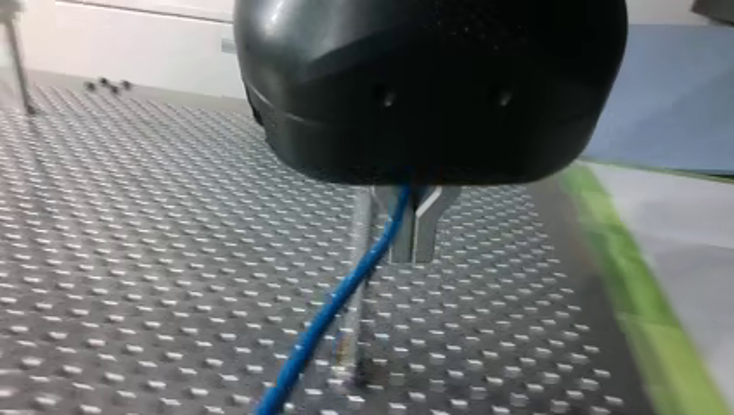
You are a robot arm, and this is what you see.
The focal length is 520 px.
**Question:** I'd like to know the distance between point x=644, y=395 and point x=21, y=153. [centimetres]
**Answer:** 50.2 centimetres

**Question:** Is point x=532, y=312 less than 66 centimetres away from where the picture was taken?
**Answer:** yep

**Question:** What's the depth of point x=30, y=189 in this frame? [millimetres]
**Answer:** 399 millimetres

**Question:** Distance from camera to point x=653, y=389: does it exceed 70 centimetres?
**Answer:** nope

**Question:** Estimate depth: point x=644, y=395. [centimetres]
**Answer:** 27.4 centimetres

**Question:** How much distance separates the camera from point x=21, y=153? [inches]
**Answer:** 17.9 inches

